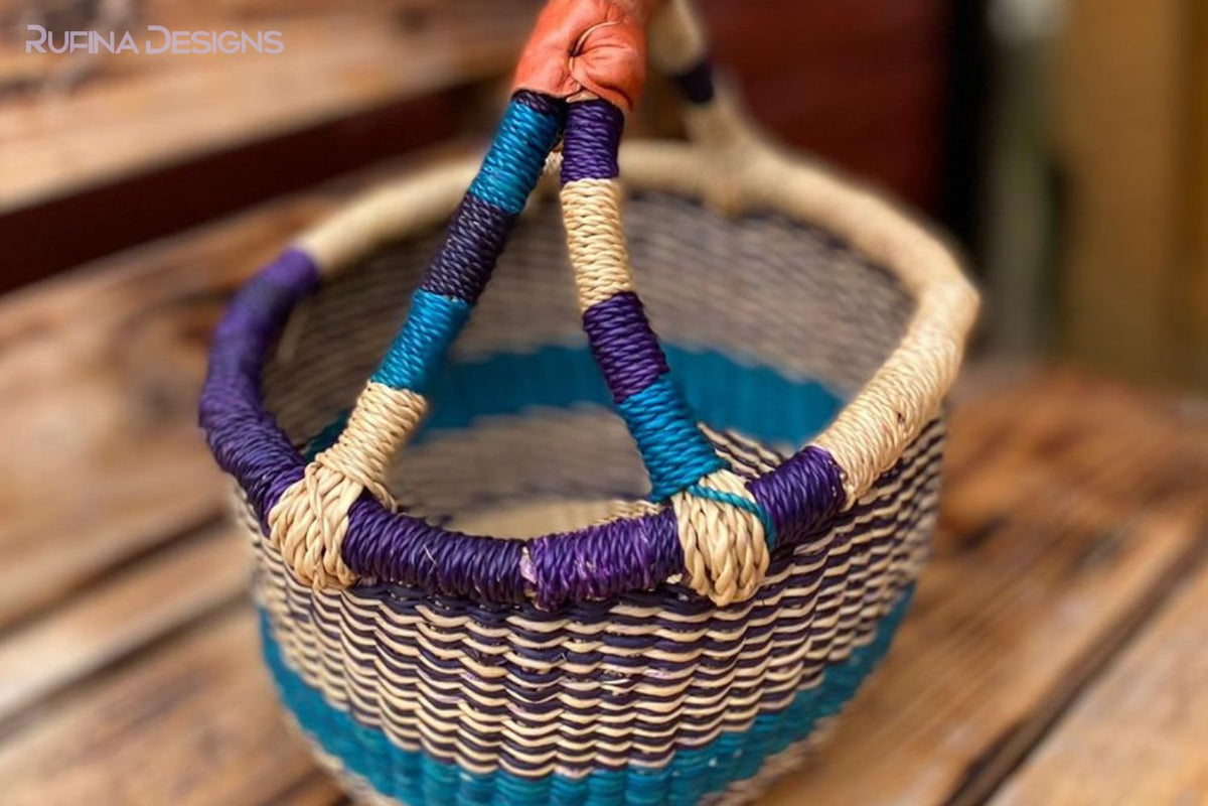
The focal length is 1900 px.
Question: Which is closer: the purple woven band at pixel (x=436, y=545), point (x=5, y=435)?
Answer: The purple woven band at pixel (x=436, y=545), it seems.

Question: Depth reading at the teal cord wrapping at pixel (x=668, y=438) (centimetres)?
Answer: 65.7 cm, roughly.

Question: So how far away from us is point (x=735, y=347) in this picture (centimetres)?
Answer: Roughly 95.0 cm.

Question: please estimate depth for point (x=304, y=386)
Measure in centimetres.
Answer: It's roughly 85.8 cm from the lens.

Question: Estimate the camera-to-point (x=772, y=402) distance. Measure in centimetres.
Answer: Close to 94.3 cm.

